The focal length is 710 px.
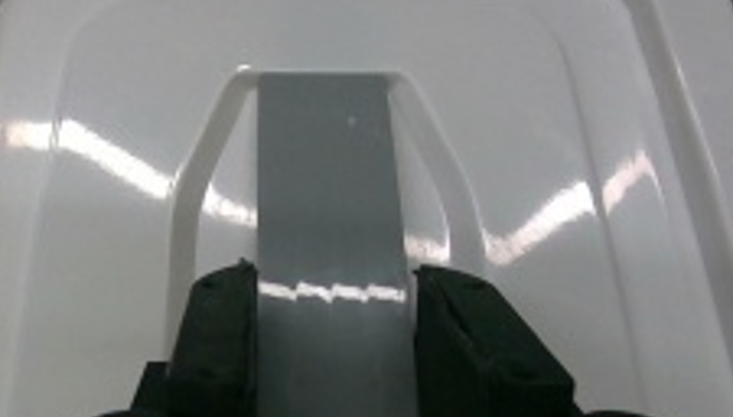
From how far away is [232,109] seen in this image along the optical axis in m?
0.177

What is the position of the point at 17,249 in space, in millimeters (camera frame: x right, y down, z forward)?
(-80, 9, 154)

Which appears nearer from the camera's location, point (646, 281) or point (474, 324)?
point (474, 324)

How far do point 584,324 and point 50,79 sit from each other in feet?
0.463

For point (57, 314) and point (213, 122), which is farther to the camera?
point (213, 122)

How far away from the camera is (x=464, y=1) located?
0.200m

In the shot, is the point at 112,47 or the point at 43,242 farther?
the point at 112,47

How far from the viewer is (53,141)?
0.168m

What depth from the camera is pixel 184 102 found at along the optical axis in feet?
0.580

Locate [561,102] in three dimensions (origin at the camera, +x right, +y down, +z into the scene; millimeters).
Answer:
(48, -26, 187)

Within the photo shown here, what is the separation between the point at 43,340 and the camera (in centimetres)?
14.1

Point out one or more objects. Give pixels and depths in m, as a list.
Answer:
- lid [76, 144]: 0.169 m

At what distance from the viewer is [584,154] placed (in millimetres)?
180

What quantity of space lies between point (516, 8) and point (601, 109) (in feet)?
0.120

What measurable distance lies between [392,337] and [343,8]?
0.110 meters

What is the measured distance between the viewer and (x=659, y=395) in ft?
0.465

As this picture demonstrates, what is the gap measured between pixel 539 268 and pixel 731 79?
69 mm

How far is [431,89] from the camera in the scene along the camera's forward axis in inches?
7.27
